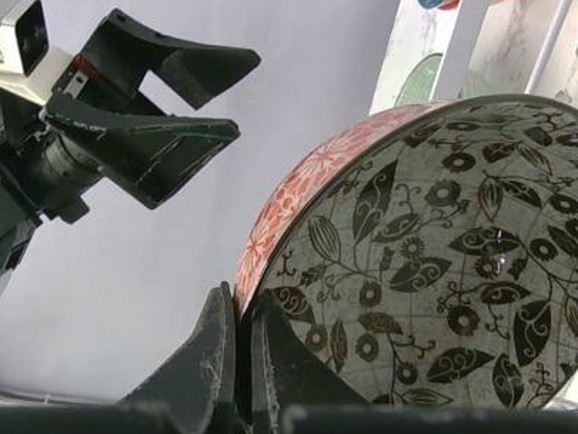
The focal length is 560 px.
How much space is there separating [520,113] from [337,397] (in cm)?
9.3

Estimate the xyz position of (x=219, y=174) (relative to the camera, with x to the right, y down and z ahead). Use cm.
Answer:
(-9.4, -5.6, 74.5)

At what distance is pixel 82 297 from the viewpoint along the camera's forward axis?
0.793m

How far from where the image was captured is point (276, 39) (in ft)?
2.250

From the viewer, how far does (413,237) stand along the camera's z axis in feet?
0.605

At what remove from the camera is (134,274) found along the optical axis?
2.590ft

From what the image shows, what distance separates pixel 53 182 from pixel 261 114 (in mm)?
340

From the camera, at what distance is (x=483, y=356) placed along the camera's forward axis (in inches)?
7.25

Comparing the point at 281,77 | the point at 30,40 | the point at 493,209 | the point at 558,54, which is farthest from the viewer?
the point at 281,77

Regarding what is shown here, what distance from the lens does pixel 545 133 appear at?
0.479ft

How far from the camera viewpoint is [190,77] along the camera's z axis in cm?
44.1

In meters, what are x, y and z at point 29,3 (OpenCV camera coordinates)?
(-0.174, -0.143, 0.362)

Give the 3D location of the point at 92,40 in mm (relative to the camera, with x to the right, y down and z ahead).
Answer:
(-147, -131, 407)

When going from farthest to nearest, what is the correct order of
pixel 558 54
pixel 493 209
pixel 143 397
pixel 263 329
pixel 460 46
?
pixel 558 54
pixel 460 46
pixel 493 209
pixel 263 329
pixel 143 397

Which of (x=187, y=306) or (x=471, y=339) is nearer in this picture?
(x=471, y=339)

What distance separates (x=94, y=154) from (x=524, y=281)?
276 mm

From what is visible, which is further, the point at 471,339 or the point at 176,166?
the point at 176,166

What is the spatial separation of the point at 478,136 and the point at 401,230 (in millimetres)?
41

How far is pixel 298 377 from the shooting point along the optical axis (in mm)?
87

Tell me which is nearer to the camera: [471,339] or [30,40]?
[471,339]

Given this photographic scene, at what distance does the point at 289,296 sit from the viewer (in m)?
0.170

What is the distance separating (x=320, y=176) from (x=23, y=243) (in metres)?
0.418

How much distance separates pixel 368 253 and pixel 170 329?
70.0 centimetres
